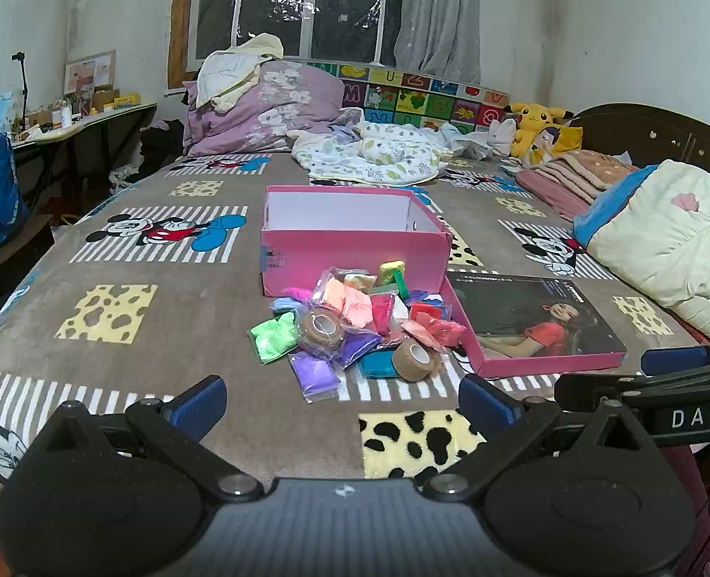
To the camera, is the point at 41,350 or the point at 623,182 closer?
the point at 41,350

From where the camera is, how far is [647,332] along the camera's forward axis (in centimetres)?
54.3

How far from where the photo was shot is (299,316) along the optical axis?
17.25 inches

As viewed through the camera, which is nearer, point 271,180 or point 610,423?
point 610,423

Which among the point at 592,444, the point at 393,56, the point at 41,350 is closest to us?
the point at 592,444

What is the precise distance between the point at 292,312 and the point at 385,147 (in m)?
0.911

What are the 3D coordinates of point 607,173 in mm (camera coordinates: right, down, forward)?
(926, -419, 1029)

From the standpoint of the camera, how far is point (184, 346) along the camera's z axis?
1.336 ft

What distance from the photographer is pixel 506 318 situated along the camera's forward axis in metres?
0.489

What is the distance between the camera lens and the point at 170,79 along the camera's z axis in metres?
1.581

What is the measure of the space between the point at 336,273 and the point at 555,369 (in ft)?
1.113

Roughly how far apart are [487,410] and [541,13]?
256.2 centimetres

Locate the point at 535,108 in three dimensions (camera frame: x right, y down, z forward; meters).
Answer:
(1.082, -1.067, 1.750)

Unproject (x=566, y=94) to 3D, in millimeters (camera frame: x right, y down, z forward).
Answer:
(1290, -1177, 1671)

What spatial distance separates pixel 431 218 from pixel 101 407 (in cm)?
56.0

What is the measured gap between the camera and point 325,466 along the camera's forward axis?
315 millimetres

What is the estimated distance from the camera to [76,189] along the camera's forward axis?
1615 mm

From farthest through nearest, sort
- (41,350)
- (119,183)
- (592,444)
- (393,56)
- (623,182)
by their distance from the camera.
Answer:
(393,56), (119,183), (623,182), (41,350), (592,444)

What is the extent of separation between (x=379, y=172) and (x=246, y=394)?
876 millimetres

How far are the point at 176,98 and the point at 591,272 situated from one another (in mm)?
2082

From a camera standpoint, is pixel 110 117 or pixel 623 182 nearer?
pixel 623 182

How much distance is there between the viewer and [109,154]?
1.693 meters

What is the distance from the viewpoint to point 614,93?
4.203 ft
